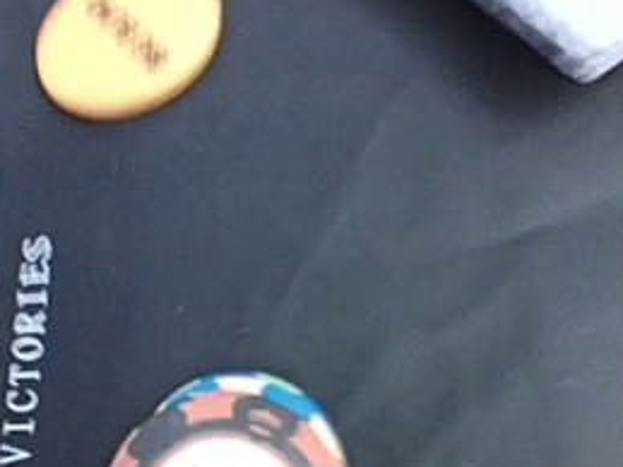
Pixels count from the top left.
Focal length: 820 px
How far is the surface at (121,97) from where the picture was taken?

Roughly 0.191 m.

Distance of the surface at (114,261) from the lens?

About 0.176 m from the camera.

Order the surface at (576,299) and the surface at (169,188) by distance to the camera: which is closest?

The surface at (576,299) is the nearer one.

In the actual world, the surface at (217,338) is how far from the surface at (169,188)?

Estimated: 0.038 m.

